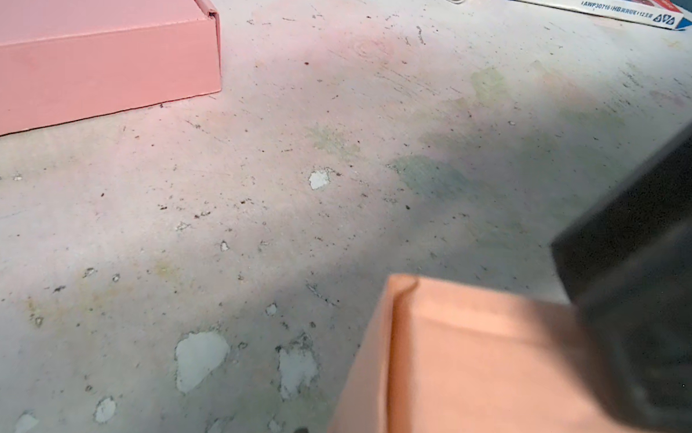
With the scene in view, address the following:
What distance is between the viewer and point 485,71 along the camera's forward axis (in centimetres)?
31.0

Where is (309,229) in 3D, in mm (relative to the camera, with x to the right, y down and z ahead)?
(-18, 6, 186)

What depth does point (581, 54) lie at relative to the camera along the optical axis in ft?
1.18

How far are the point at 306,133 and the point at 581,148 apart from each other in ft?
0.60

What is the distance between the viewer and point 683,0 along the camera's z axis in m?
0.54

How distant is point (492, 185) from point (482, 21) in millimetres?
209

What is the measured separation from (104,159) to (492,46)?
0.31 m

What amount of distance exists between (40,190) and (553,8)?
473 mm

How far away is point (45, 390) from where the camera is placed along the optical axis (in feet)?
0.41

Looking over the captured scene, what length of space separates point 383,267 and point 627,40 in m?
0.38

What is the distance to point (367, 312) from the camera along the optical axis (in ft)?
0.54

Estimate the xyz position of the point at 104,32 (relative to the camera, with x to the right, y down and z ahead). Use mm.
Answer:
(-117, -83, 184)

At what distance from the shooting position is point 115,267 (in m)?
0.16

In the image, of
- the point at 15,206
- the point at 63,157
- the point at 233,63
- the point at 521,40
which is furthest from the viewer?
the point at 521,40

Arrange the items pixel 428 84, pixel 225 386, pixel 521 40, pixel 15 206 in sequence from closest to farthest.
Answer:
pixel 225 386
pixel 15 206
pixel 428 84
pixel 521 40

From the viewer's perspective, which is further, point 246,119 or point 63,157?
point 246,119

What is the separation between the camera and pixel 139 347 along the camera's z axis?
0.458ft

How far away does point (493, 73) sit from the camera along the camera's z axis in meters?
0.31

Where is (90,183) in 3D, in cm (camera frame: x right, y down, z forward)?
(-12.2, -1.5, 18.0)

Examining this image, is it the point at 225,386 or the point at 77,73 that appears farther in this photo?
the point at 77,73

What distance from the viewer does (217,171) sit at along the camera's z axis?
7.82 inches

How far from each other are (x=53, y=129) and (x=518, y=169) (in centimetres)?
26.1
